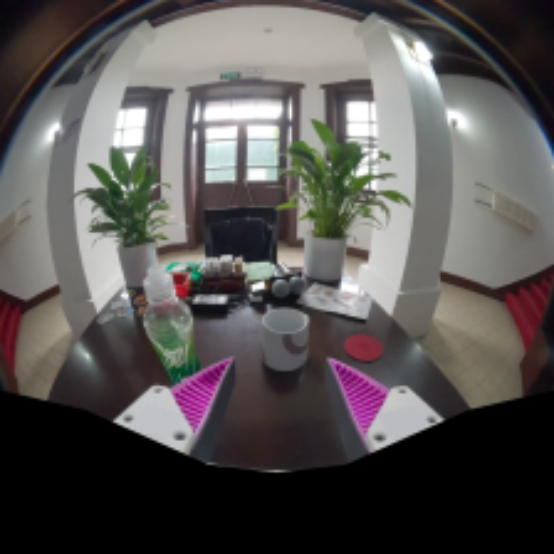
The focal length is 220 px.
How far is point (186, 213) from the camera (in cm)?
334.0
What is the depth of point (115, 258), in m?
1.327
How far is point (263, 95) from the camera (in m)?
2.829
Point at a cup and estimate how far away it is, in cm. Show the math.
Position in the image: (290, 325)
Edge pixels: (263, 340), (307, 340)
Span in pixels = 307 - 263 = 44 px
Physical span: about 7.9 cm
Depth = focal length * physical span / span in pixels = 220 * 7.9 / 44 = 39.5 cm
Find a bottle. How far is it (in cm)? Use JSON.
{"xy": [169, 322], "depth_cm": 23.5}
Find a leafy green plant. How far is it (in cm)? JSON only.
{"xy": [335, 199], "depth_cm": 67.5}
